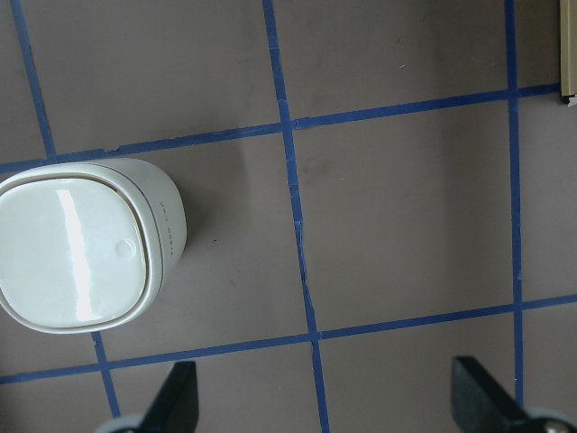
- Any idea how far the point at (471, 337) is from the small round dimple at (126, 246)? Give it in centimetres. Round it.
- roughly 39 centimetres
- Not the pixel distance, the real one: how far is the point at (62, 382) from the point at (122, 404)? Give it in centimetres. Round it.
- roughly 7 centimetres
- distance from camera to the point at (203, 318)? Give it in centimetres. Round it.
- roughly 47 centimetres
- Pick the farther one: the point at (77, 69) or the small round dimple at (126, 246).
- the point at (77, 69)
